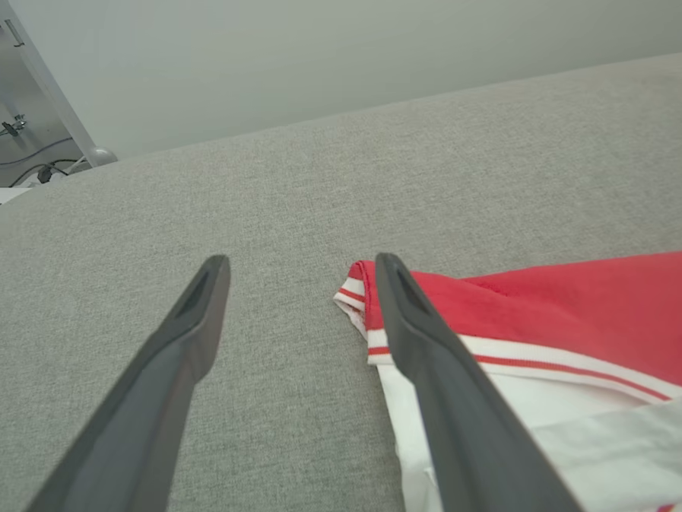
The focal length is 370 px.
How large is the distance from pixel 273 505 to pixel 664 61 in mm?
559

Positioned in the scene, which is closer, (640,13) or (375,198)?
(375,198)

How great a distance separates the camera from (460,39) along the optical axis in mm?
557

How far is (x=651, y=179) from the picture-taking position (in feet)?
0.91

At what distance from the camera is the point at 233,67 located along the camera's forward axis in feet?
1.70

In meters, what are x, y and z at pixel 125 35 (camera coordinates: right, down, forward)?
(-0.290, -0.302, 0.451)

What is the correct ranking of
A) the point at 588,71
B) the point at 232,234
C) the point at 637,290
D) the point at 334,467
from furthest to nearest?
the point at 588,71 > the point at 232,234 > the point at 637,290 > the point at 334,467

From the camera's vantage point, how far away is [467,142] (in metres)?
0.32

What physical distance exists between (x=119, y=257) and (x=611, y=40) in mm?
762

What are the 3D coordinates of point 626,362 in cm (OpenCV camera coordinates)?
(12.8, 4.8, 18.3)

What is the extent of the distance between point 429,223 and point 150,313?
0.633ft

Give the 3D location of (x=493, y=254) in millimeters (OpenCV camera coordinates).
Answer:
(93, -2, 241)

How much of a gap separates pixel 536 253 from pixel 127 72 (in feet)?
1.85

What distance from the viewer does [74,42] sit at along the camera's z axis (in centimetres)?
44.2

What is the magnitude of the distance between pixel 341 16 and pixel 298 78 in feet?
0.34

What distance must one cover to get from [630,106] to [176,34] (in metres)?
0.52

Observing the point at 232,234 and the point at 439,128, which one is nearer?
the point at 232,234

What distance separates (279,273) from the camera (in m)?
0.24

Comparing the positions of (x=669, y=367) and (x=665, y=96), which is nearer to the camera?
(x=669, y=367)

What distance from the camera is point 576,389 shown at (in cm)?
17.6

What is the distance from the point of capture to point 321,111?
0.60 meters

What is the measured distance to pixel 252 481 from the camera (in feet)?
0.56

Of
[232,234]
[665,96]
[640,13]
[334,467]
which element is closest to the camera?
[334,467]
